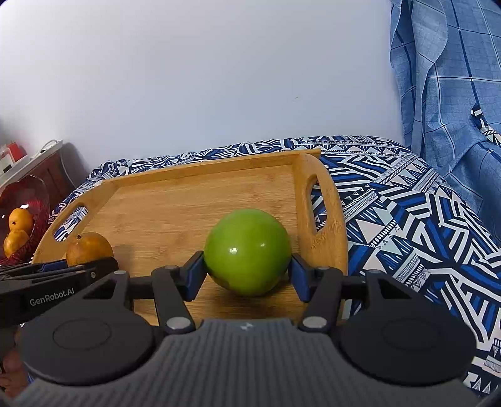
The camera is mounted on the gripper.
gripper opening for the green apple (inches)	1.9
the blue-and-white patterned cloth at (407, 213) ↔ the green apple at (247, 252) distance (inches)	8.1
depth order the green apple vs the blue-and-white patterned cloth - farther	blue-and-white patterned cloth
